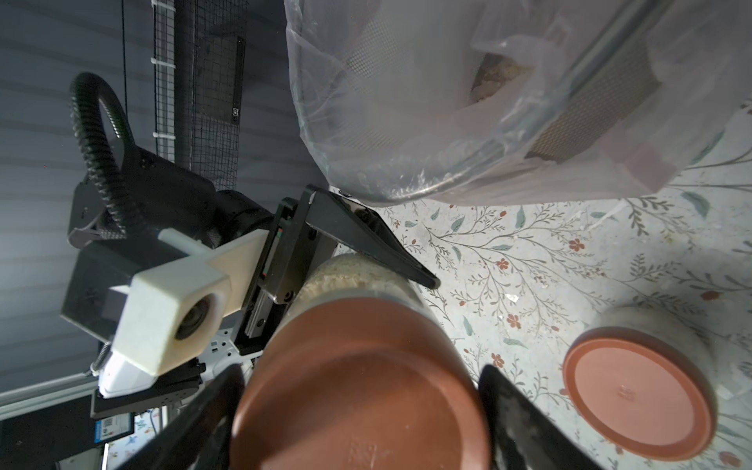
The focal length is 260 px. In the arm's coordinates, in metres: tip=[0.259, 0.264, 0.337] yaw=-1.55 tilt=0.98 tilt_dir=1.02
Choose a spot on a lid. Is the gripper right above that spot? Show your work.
Lid: pixel (640, 394)
Going straight down, the gripper lands at: (366, 381)
Error right in the image ~ 0.048 m
Error up in the image ~ -0.059 m
Image right, in the arm's axes = (cos(yaw), sin(yaw)) = (cos(-1.55), sin(-1.55)) = (0.021, -1.000)
Image up, in the arm's axes = (-sin(yaw), cos(yaw)) = (1.000, 0.021)
Move = error right * image right + error up * image up = 0.048 * (0.021, -1.000) + (-0.059) * (1.000, 0.021) = (-0.058, -0.049) m
Goal = tip + move = (0.259, 0.264) + (-0.058, -0.049) = (0.201, 0.215) m
Distance to move = sqrt((-0.058)**2 + (-0.049)**2) = 0.076 m
Lined up (within 0.02 m)? 0.076 >= 0.02, so no
